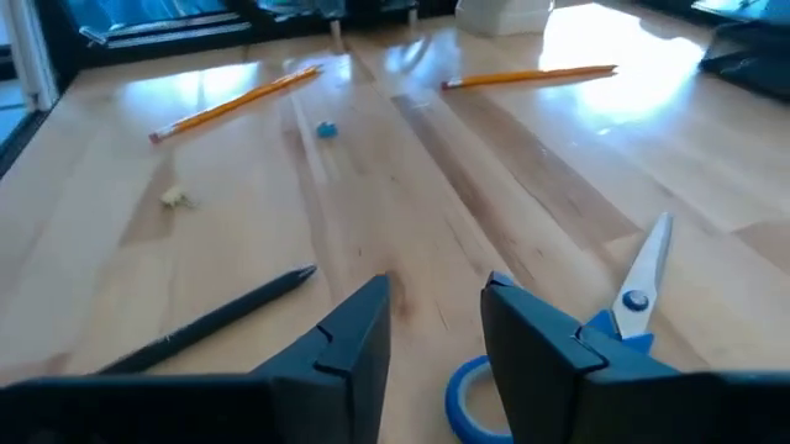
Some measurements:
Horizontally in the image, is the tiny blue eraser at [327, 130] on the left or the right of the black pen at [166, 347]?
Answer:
Right.
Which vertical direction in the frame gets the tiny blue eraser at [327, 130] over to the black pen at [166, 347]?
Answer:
Down.
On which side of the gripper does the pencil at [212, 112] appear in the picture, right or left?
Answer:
Left.
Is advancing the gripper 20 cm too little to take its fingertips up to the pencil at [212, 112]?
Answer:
Yes.
